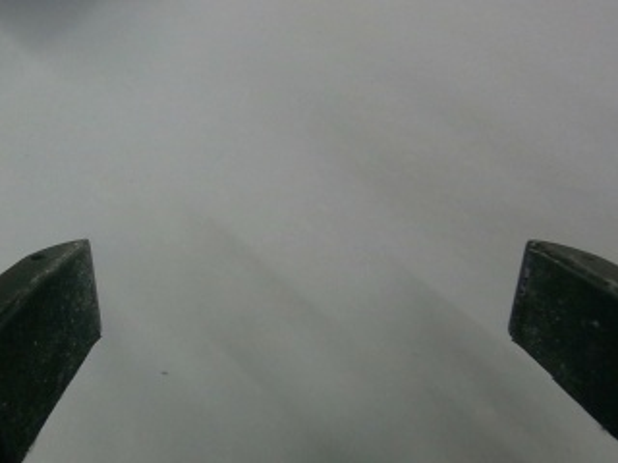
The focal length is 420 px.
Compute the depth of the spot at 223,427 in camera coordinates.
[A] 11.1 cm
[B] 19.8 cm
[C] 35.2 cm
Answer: A
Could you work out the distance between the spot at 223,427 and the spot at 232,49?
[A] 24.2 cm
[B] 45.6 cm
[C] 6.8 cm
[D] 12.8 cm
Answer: D
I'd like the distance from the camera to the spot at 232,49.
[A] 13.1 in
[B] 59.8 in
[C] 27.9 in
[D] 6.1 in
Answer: D
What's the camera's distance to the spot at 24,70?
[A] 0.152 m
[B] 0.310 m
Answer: A
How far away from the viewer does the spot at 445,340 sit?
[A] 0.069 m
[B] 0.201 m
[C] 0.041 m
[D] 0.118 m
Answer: D
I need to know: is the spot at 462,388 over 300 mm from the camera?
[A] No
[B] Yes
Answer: A
